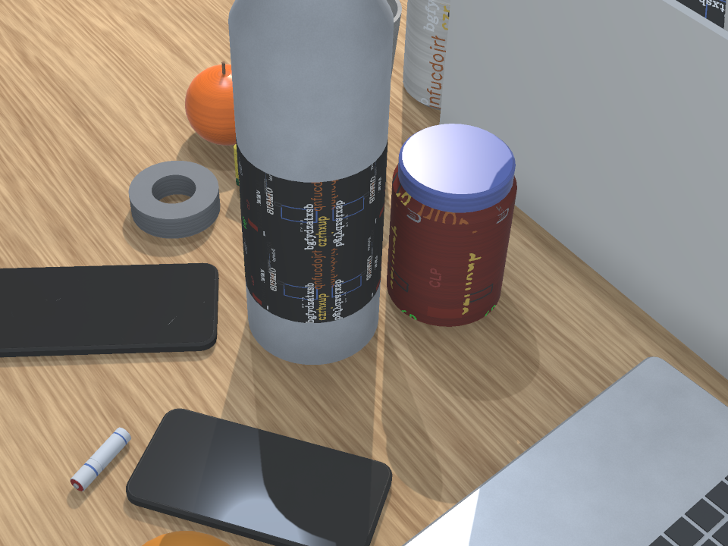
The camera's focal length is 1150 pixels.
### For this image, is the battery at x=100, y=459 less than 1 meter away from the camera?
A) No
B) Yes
B)

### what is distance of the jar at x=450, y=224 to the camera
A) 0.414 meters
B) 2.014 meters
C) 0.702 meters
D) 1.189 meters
C)

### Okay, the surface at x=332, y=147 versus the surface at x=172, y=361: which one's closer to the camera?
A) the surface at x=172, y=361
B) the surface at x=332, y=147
B)

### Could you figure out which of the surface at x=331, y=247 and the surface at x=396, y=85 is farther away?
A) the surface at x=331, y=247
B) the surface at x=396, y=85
B)

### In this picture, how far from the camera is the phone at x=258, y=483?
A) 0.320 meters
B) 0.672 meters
B)

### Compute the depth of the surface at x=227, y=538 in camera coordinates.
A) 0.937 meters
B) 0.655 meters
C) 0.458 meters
B)

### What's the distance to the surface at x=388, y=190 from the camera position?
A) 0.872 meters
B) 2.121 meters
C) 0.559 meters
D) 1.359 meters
A)

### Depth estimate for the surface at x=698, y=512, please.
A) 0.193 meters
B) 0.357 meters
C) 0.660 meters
C)

